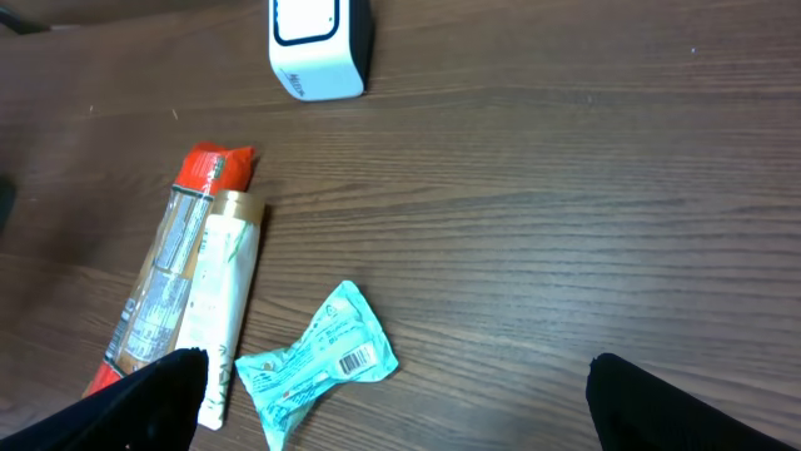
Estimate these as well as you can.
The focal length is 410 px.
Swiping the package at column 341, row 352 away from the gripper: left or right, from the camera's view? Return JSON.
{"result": "left"}

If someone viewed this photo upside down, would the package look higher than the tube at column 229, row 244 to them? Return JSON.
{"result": "yes"}

